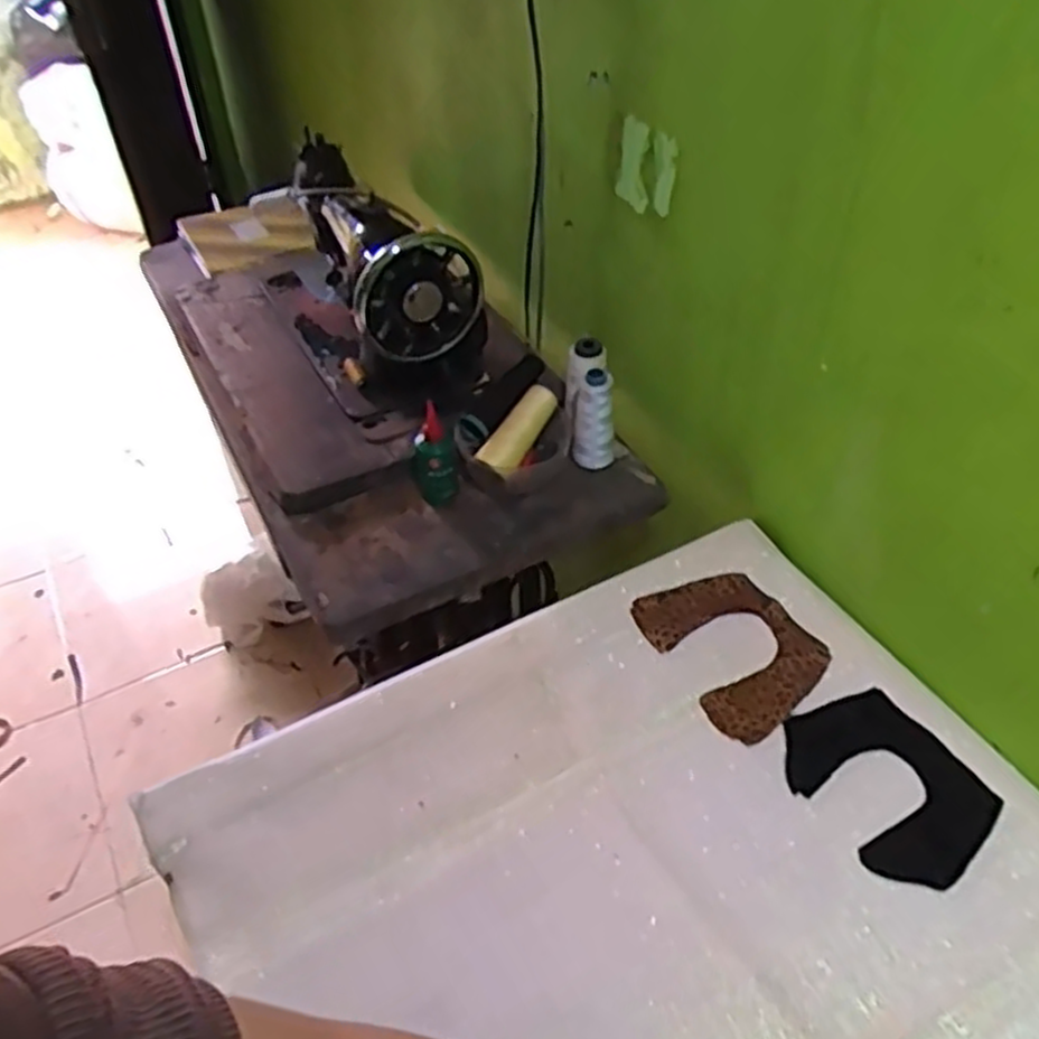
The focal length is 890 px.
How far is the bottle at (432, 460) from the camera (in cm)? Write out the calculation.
Edges: (427, 400), (439, 507)
Physical size ≈ 11.2 cm
Size in the image = √((439 − 427)² + (507 − 400)²) = 108 px
Distance from the camera = focal length × physical size ÷ size in the image = 890 × 11.2 ÷ 108 = 92.3 cm
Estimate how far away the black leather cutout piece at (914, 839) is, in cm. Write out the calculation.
Edges: (793, 715), (962, 875)
Physical size ≈ 18.2 cm
Size in the image = √((962 − 793)² + (875 − 715)²) = 233 px
Distance from the camera = focal length × physical size ÷ size in the image = 890 × 18.2 ÷ 233 = 69.5 cm
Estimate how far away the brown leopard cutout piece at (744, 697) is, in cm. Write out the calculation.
Edges: (637, 598), (771, 733)
Physical size ≈ 17.0 cm
Size in the image = √((771 − 637)² + (733 − 598)²) = 190 px
Distance from the camera = focal length × physical size ÷ size in the image = 890 × 17.0 ÷ 190 = 79.6 cm
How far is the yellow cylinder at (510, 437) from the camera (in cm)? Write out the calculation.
Edges: (553, 392), (490, 468)
Physical size ≈ 10.5 cm
Size in the image = √((553 − 490)² + (468 − 392)²) = 99 px
Distance from the camera = focal length × physical size ÷ size in the image = 890 × 10.5 ÷ 99 = 94.4 cm
